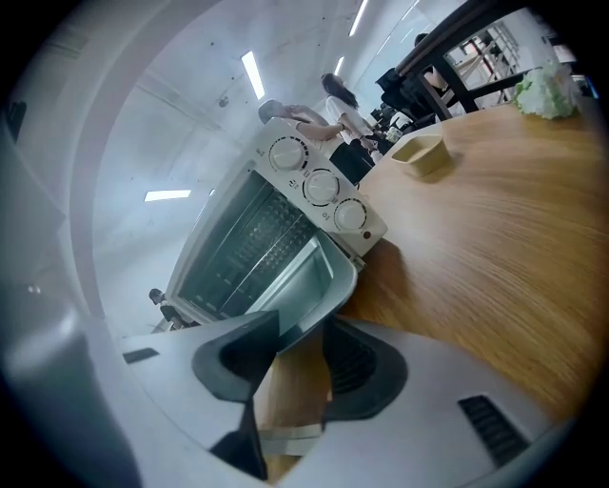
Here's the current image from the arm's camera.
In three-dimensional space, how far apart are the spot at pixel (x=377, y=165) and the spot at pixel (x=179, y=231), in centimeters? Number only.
463.6
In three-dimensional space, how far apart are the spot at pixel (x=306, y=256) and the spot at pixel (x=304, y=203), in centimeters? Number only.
8.0
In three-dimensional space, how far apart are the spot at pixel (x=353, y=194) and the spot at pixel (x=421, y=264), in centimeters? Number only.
13.5
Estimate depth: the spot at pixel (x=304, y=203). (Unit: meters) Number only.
0.200
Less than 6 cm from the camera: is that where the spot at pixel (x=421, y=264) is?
Nope.
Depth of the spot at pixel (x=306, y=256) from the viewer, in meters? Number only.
0.218
